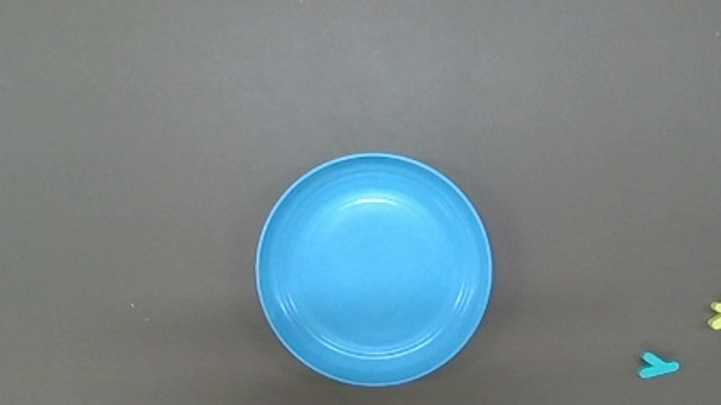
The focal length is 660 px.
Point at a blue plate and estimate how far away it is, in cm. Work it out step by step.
Pixel: (375, 267)
Endpoints: (255, 270), (492, 270)
Size in the image = 492 - 255 = 237 px
Real size ~ 19.7 cm
Depth = focal length * real size / size in the image = 660 * 19.7 / 237 = 54.9 cm
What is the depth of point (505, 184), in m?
0.565
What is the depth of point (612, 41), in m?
0.554
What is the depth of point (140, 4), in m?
0.558
